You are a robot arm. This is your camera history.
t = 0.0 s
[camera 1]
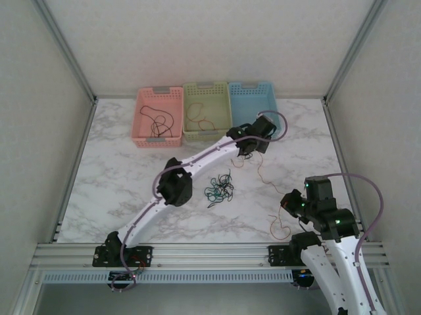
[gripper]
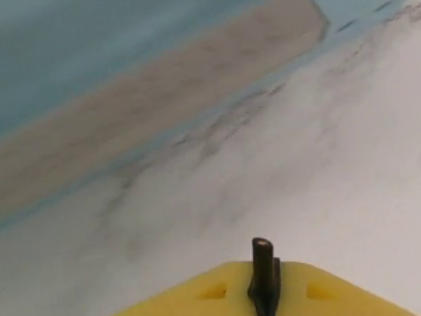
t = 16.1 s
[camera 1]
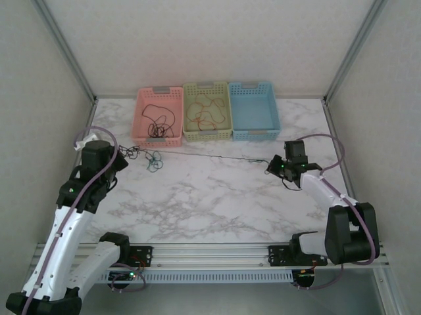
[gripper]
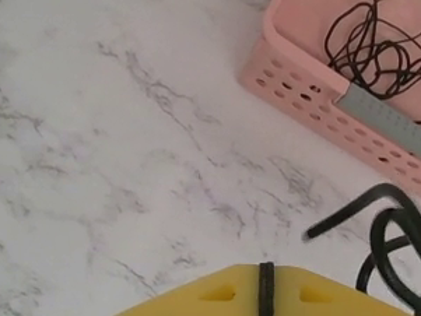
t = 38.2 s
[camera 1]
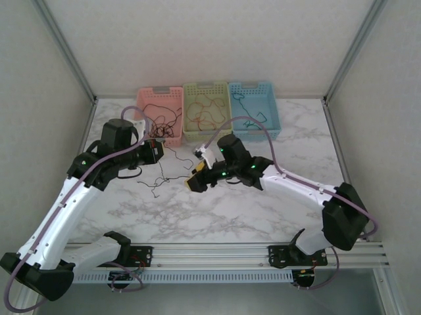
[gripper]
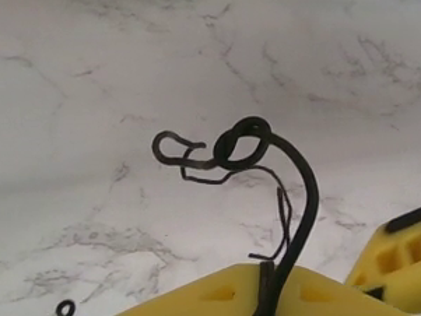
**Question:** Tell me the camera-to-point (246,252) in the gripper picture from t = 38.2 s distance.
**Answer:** 39.8 cm

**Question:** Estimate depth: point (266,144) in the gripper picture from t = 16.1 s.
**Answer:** 38.4 cm

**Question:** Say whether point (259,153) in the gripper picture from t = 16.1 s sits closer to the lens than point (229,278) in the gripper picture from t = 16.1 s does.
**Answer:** No

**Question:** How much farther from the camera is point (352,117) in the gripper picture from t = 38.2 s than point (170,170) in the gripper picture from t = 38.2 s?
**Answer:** 7.1 cm

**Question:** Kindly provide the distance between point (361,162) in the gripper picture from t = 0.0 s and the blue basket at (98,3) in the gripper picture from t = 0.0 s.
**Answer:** 11.1 cm

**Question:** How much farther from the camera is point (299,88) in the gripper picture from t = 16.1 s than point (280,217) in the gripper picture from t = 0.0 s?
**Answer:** 16.8 cm

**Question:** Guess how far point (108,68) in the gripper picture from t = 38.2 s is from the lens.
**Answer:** 37.9 cm

